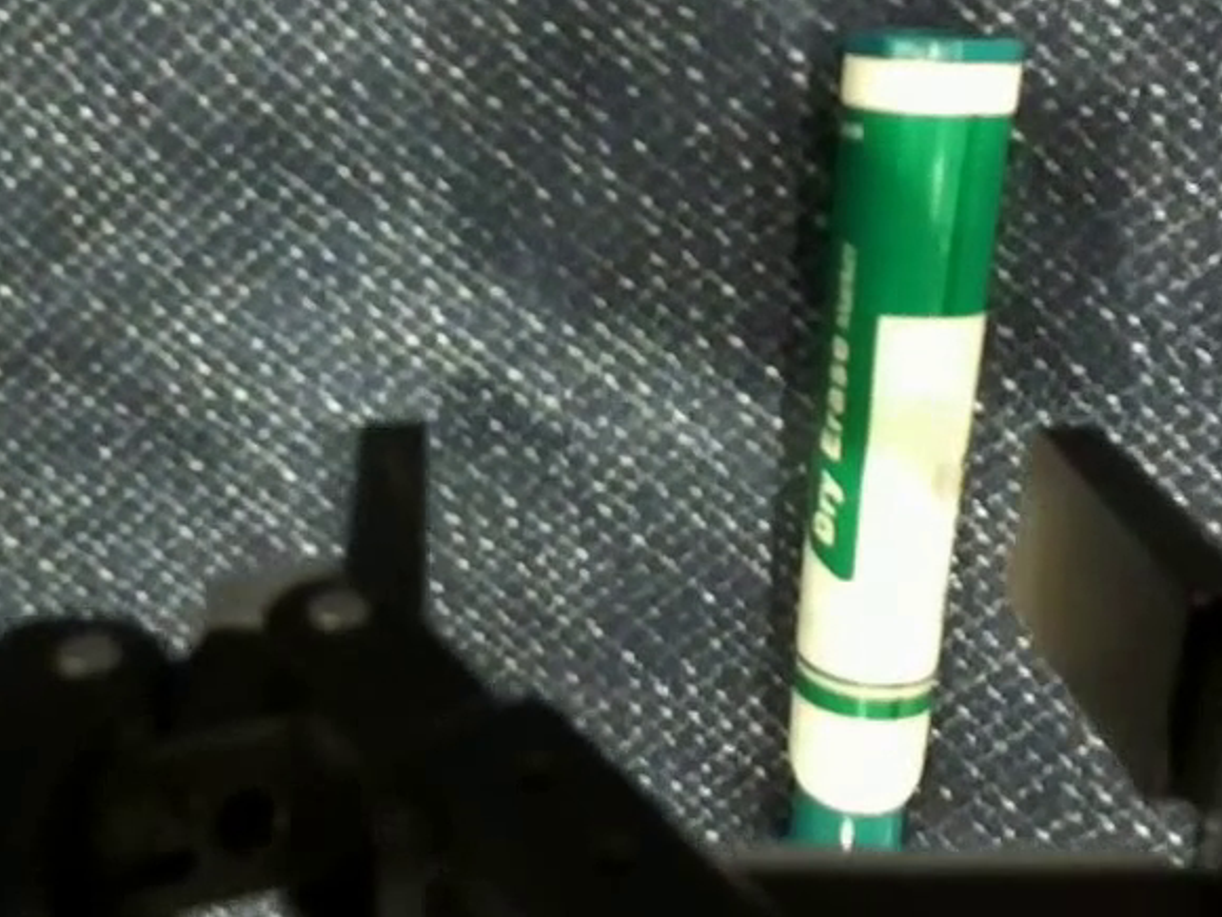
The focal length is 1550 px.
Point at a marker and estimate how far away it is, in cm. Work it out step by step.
Pixel: (909, 414)
Opposite edges: (819, 430), (967, 450)
Apparent span = √((967 - 819)² + (450 - 430)²) = 149 px
Physical span ≈ 1.8 cm
Distance from the camera = focal length × physical span / apparent span = 1550 × 1.8 / 149 = 18.7 cm
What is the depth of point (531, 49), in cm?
18.9
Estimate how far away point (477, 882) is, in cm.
8.7
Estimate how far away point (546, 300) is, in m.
0.20
